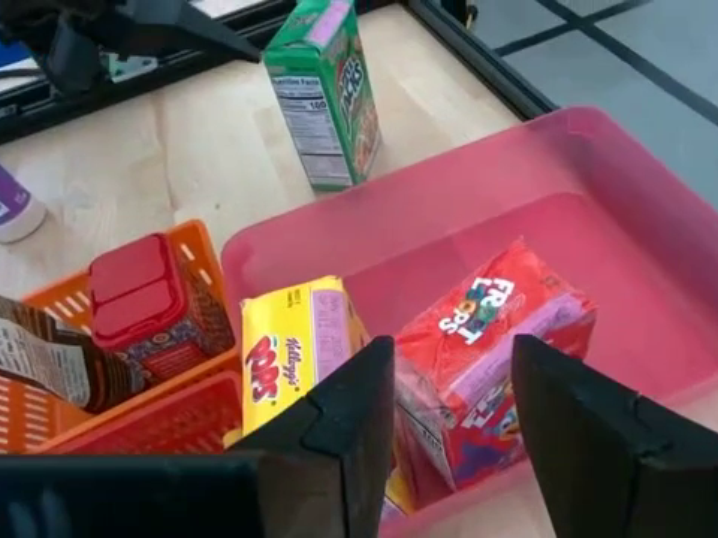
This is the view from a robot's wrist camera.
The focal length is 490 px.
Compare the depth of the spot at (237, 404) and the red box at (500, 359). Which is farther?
The spot at (237, 404), by depth.

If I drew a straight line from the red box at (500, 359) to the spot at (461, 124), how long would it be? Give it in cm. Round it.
That's roughly 30cm.

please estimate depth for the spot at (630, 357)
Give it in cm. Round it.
Approximately 26cm.

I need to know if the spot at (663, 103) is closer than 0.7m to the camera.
no

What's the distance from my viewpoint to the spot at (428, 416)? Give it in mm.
It's 158mm away.

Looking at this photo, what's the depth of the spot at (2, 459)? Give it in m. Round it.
That's 0.04m.

